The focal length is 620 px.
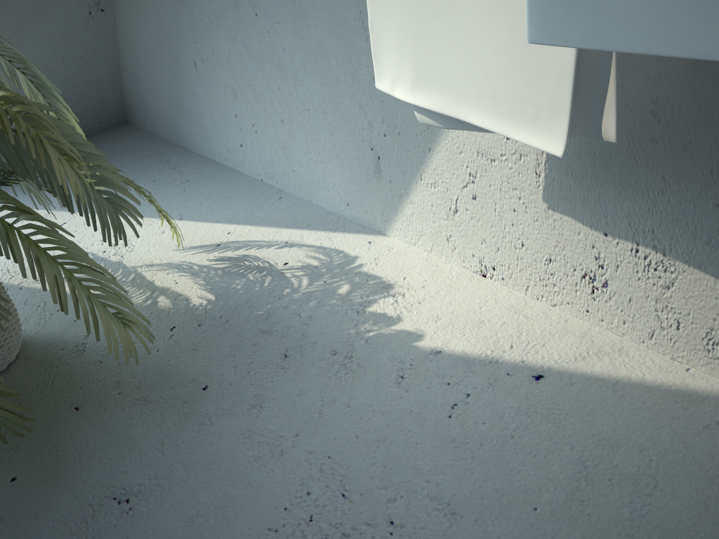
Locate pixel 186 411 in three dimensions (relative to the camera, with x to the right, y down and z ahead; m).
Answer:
(-0.35, 0.29, 1.26)

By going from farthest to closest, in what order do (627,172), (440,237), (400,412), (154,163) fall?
1. (154,163)
2. (440,237)
3. (400,412)
4. (627,172)

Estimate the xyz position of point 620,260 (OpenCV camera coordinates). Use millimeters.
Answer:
(481, -16, 1147)

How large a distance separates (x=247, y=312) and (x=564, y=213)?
0.77m

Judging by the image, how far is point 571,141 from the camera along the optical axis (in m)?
1.11

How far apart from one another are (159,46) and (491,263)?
1589 millimetres

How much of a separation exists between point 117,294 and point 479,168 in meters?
0.78

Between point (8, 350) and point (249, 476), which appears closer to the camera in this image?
point (249, 476)

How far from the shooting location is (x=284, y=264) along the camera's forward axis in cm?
168

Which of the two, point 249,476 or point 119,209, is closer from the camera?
point 249,476

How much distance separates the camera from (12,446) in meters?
1.26

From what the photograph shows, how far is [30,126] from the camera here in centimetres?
110

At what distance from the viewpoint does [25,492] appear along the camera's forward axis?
116cm

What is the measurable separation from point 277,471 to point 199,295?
2.16ft

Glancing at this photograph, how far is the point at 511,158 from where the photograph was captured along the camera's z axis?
4.05 feet

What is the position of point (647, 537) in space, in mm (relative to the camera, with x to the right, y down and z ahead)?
(410, 382, 888)

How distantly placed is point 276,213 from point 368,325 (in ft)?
2.25

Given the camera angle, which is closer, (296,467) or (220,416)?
(296,467)

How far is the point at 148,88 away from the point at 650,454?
2342 millimetres

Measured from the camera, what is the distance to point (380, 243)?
66.4 inches

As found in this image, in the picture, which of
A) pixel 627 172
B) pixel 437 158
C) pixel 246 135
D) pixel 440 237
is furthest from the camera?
pixel 246 135

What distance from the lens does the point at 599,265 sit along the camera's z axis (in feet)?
3.91

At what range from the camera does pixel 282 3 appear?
62.3 inches
